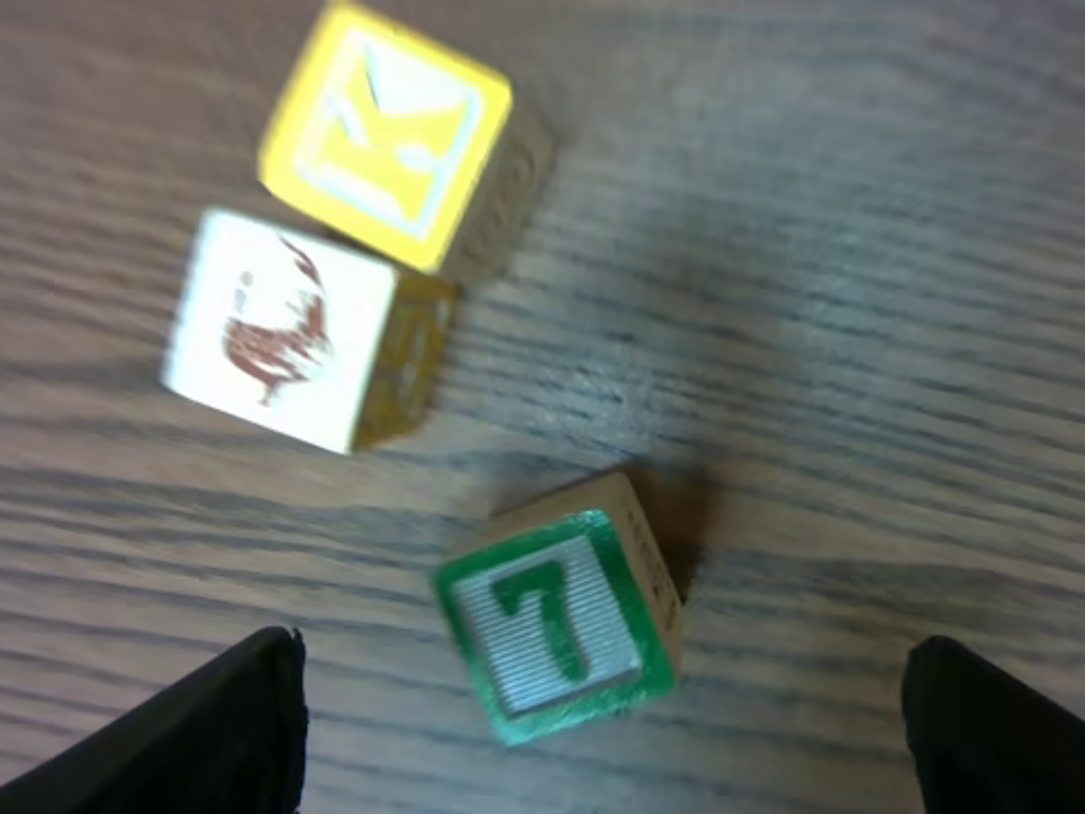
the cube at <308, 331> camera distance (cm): 10.8
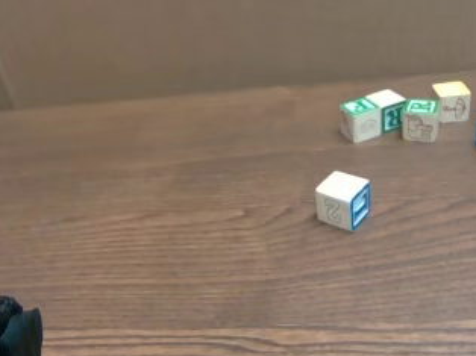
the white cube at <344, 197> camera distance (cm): 35.4
